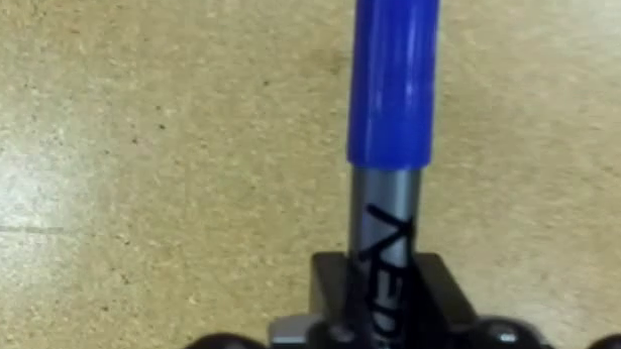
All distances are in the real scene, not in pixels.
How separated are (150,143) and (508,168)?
15.4 centimetres

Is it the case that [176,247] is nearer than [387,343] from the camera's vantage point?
No

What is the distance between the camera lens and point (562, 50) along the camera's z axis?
1.101 feet

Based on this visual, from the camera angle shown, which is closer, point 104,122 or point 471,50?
point 104,122

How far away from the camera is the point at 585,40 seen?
0.338m

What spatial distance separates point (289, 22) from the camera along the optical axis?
0.311 metres

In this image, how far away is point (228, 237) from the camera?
30.4 cm

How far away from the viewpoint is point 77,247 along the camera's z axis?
0.957ft

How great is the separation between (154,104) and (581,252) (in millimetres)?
196

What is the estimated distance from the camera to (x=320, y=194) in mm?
313

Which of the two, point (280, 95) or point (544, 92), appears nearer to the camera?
point (280, 95)

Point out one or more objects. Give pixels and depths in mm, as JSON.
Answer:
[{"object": "marker", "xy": [393, 48], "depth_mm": 162}]

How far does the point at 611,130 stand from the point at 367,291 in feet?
0.727

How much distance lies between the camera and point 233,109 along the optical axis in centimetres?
30.6

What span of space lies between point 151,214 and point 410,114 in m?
0.163

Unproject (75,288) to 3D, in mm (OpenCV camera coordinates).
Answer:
(-95, 46, 291)

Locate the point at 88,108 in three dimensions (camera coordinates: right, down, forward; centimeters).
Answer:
(-9.0, -2.7, 29.4)

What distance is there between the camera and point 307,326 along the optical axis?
0.137m
